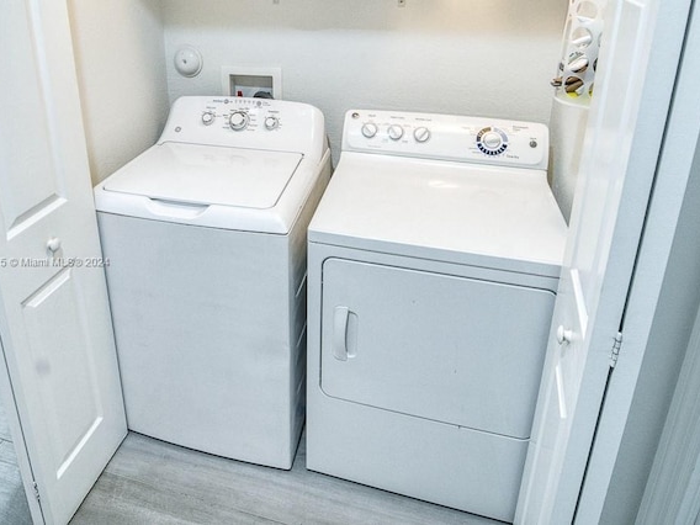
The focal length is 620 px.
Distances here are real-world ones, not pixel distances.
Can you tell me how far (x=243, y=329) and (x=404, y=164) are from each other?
2.37 feet

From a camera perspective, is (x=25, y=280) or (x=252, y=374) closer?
(x=25, y=280)

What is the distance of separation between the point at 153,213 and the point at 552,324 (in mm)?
1024

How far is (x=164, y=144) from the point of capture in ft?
6.58

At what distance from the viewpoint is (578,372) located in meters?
0.97

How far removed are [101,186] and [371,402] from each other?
94 centimetres

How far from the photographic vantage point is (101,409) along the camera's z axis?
5.92ft

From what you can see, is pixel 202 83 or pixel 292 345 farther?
pixel 202 83

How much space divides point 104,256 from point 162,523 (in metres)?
0.76

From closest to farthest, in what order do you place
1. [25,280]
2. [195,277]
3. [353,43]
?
1. [25,280]
2. [195,277]
3. [353,43]

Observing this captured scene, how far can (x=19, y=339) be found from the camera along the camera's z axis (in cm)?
139

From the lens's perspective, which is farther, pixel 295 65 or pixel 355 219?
pixel 295 65

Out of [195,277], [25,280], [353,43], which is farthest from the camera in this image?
[353,43]

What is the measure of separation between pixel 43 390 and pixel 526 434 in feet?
4.03

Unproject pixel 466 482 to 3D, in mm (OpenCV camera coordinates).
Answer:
(327, 618, 1736)

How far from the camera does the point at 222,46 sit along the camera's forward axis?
6.99 feet

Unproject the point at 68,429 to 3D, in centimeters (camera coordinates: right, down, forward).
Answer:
(-75, 45, 164)

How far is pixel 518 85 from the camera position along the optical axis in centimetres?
199

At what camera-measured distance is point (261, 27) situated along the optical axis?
6.82 feet

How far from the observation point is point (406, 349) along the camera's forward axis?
1.59m

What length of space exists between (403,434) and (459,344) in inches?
13.5

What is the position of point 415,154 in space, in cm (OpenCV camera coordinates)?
(21, -34, 194)

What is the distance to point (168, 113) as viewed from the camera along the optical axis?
2.22 metres
